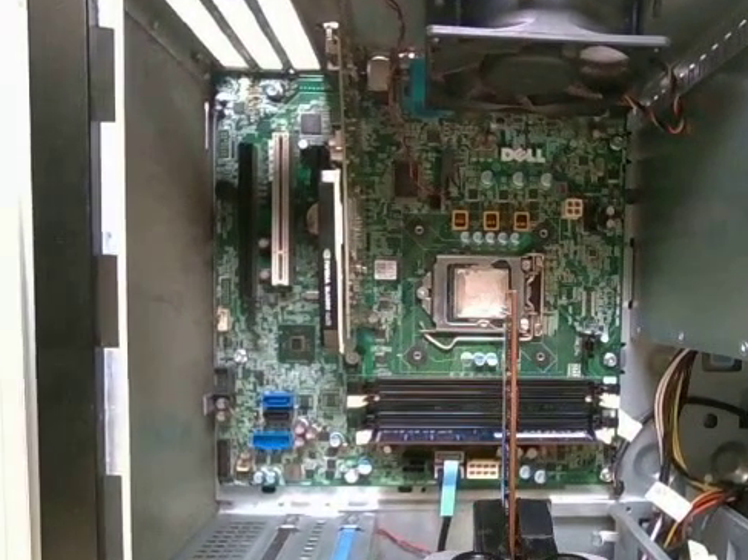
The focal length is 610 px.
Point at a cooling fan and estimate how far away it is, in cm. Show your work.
Position in the image: (542, 39)
Opposite edges: (427, 38), (665, 38)
Apparent size = 665 − 427 = 238 px
Physical size ≈ 8.8 cm
Depth = focal length × physical size ÷ apparent size = 610 × 8.8 ÷ 238 = 22.6 cm
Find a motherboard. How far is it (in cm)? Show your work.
Position in the image: (383, 229)
Opposite edges: (217, 280), (621, 290)
Apparent size = √((621 − 217)² + (290 − 280)²) = 404 px
Physical size ≈ 24.3 cm
Depth = focal length × physical size ÷ apparent size = 610 × 24.3 ÷ 404 = 36.7 cm
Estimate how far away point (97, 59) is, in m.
0.202
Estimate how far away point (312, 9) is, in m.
0.273
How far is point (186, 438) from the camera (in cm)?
32.3
